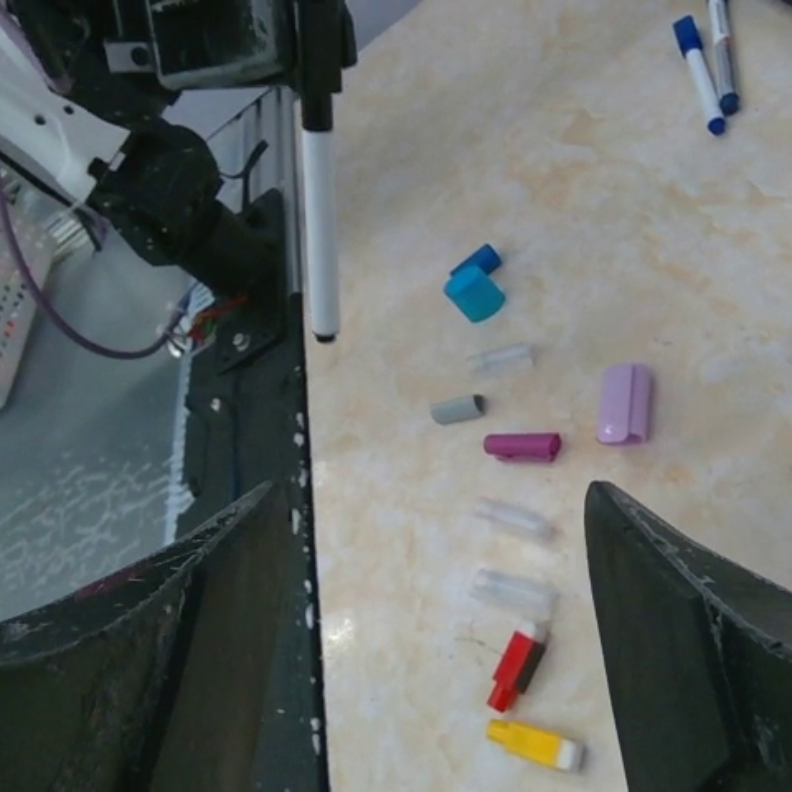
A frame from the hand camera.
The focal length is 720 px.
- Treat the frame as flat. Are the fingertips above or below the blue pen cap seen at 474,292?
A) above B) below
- B
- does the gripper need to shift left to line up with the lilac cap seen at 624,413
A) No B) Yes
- A
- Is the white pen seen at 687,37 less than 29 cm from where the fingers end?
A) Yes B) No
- B
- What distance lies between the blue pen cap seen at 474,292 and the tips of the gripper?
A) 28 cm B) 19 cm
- A
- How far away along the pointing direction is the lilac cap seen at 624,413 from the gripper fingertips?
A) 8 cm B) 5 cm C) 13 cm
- C
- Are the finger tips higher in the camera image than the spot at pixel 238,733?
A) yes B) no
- A
